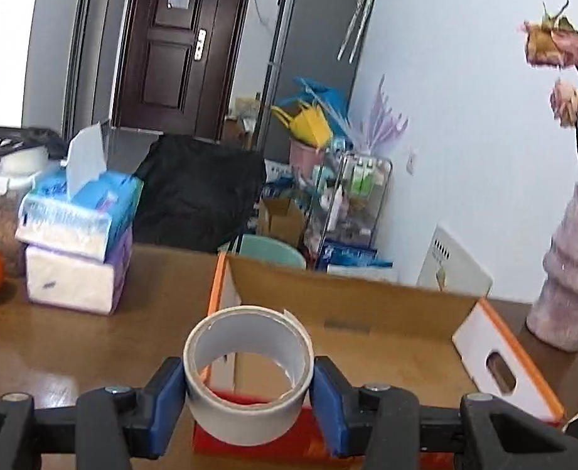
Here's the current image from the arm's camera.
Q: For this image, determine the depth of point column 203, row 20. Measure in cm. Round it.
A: About 423 centimeters
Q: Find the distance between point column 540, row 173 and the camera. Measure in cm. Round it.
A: About 112 centimeters
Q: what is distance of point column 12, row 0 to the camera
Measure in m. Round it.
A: About 2.05 meters
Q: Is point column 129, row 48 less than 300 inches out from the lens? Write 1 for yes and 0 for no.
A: 1
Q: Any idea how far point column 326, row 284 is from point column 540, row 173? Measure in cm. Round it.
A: About 89 centimeters
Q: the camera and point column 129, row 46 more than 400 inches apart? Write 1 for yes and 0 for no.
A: 0
